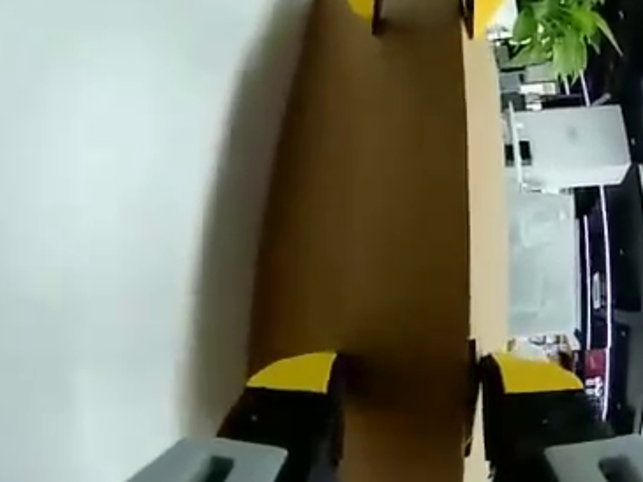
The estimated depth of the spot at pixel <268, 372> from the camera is 10.5 cm.
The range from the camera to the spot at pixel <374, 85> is 15.3 cm.
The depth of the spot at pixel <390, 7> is 16.5 cm.
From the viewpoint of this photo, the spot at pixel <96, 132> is 10.4 cm away.
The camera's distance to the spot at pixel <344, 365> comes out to 12.8 cm.
